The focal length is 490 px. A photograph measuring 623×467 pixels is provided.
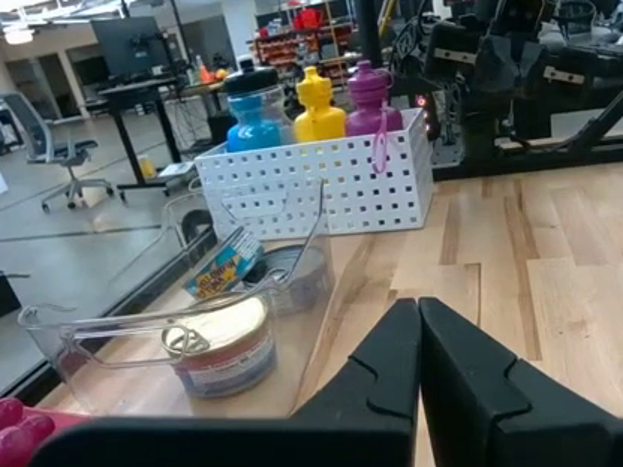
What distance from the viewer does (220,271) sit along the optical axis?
464mm

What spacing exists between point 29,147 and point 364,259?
214.82 inches

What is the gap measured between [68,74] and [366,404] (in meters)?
6.066

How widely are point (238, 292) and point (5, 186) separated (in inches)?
229.27

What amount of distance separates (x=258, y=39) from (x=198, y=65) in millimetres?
666

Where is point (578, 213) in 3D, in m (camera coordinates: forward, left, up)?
(0.520, -0.306, 0.023)

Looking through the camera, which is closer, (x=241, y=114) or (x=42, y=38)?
(x=241, y=114)

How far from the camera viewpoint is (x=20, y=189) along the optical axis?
559.7cm

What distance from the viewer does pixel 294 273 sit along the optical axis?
0.445m

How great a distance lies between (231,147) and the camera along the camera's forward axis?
669mm

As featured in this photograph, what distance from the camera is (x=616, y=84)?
86.3cm

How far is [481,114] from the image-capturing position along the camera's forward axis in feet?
2.238

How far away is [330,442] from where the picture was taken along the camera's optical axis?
0.035m

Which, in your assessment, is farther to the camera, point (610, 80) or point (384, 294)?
point (610, 80)

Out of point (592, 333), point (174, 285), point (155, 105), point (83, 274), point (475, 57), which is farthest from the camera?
point (155, 105)

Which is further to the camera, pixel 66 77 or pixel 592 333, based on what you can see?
pixel 66 77

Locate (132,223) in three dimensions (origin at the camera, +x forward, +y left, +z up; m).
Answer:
(4.024, 1.390, 0.078)

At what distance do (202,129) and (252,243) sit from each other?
516.2 cm

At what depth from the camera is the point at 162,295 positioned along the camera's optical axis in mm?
575

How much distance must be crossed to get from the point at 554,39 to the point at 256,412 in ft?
1.618

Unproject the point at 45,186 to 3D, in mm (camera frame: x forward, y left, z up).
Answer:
(5563, 2815, 507)

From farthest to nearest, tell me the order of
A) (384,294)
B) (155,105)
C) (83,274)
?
(155,105) → (83,274) → (384,294)

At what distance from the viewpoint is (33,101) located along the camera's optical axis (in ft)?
17.514
